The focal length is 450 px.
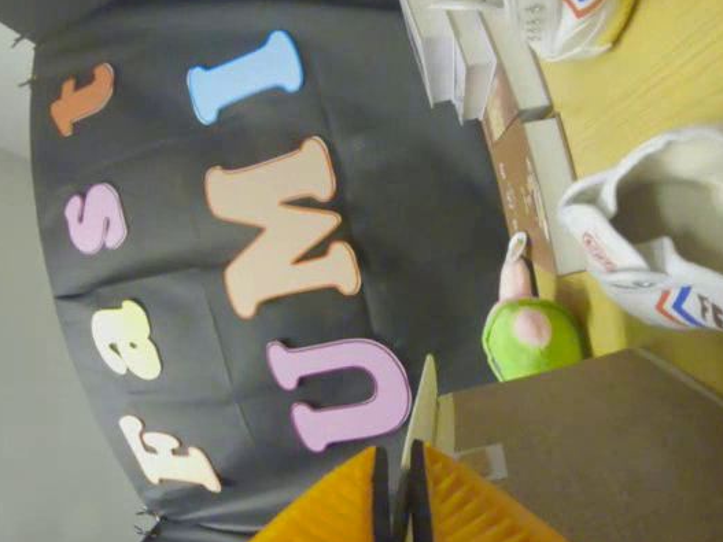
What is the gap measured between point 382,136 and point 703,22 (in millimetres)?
740

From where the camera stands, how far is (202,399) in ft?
3.323

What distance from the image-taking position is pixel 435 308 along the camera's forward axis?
2.873 ft

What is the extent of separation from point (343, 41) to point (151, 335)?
879 millimetres

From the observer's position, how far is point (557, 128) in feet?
1.185

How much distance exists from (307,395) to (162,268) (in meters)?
0.472

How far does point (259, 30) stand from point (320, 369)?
0.856m

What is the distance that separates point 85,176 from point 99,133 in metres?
0.129

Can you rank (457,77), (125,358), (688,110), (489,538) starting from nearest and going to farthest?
(489,538) < (688,110) < (457,77) < (125,358)

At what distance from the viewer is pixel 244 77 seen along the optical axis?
864 millimetres

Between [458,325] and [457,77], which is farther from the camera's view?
[458,325]

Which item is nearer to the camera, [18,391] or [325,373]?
[325,373]

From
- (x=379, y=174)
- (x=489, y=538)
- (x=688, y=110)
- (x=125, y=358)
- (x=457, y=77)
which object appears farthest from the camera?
(x=125, y=358)

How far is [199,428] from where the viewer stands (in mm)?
1032

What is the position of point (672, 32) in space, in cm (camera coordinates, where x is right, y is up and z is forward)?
(14.9, 13.7, 15.0)

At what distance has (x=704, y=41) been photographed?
13.1 centimetres

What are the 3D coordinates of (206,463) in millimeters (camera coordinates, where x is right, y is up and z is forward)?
(-424, -582, 1052)

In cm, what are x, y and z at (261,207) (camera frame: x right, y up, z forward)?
(-20.9, 15.0, 90.9)

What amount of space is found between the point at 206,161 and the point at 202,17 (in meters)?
0.410

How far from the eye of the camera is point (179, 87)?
0.894 meters

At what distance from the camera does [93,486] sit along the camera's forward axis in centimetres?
119.7

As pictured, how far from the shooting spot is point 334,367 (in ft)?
3.056
